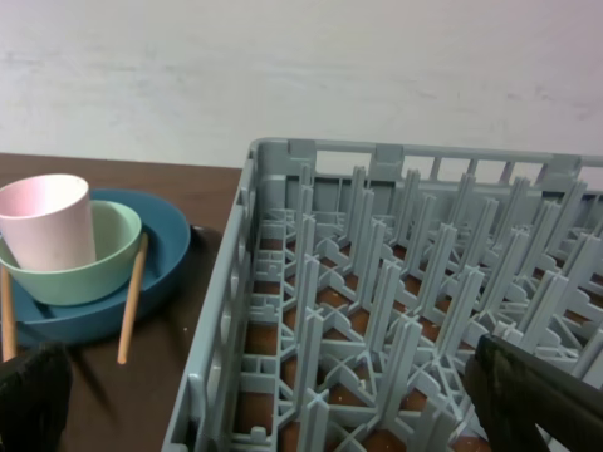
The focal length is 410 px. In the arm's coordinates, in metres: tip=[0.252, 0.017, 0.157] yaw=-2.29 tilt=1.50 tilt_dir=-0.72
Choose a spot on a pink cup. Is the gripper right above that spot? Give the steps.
Pink cup: pixel (28, 224)
Spot straight below the gripper: below the image
Gap right in the image ≈ -0.174 m
Gap up in the image ≈ 0.194 m
Image right, in the arm's axes = (cos(yaw), sin(yaw)) = (cos(-2.29), sin(-2.29)) = (-0.659, -0.752)
Image up, in the arm's axes = (-sin(yaw), cos(yaw)) = (0.752, -0.659)
Move = gap right × image right + gap up × image up = -0.174 × (-0.659, -0.752) + 0.194 × (0.752, -0.659) = (0.261, 0.003) m
New position = tip + move = (0.252, 0.017) + (0.261, 0.003) = (0.513, 0.020) m
Length of the move = √(0.261² + 0.003²) = 0.261 m
Lined up (within 0.02 m)? 0.261 ≥ 0.02, so no
